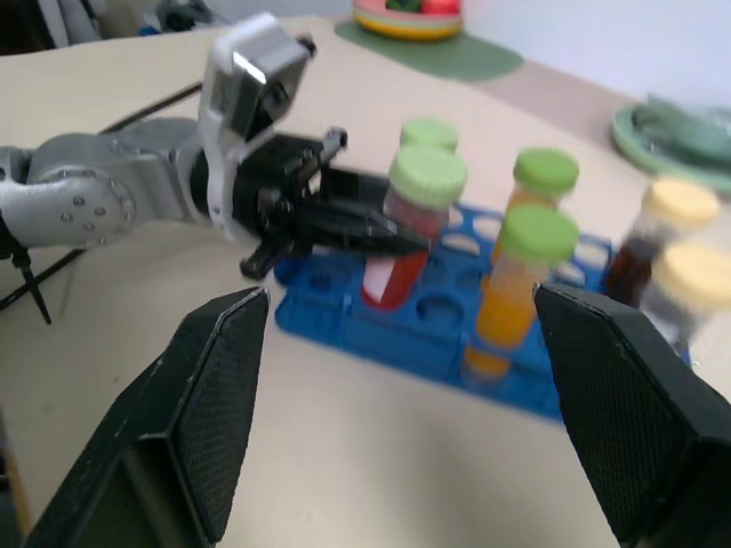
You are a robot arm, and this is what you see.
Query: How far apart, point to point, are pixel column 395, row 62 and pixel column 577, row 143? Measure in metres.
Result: Close to 0.301m.
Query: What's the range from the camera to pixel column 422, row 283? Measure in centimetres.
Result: The camera is 26.8cm from pixel column 422, row 283.
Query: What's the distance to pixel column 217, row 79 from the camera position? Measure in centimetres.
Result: The depth is 18.8cm.
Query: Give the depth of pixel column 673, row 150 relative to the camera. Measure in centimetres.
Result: Approximately 49.2cm.
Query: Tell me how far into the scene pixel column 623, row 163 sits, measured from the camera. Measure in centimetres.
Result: Estimated at 49.3cm.
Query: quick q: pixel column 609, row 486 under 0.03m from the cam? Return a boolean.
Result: False
